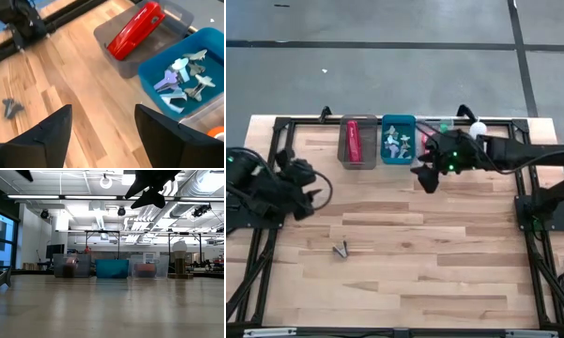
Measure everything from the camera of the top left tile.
Input: In the end effector frame, what up/down move lines me up with the blue bin located at column 219, row 39?
Output: 32 mm up
Input: How much up or down, in tool terms, separates the jaws' aim from the grey bin located at column 175, row 11?
Output: 91 mm up
Input: How far forward along the tool axis does the blue bin located at column 219, row 39 sit relative to the gripper's fingertips?
Output: about 225 mm
Input: How far to the left or right of where the gripper is pointing is the grey bin located at column 175, row 11?
Output: 190 mm to the right
Input: For alignment with the blue bin located at column 219, row 39, would you move the gripper left or right?
Output: right
